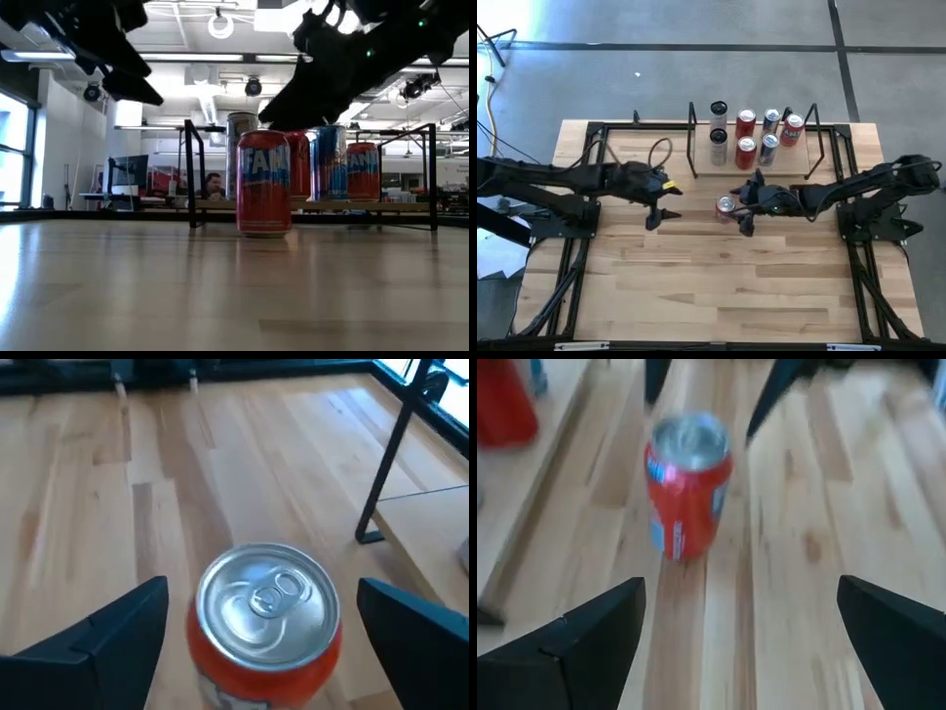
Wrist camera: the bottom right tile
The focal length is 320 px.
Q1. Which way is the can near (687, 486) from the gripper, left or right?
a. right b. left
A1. b

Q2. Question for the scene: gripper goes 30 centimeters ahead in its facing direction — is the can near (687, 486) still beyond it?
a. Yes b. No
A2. b

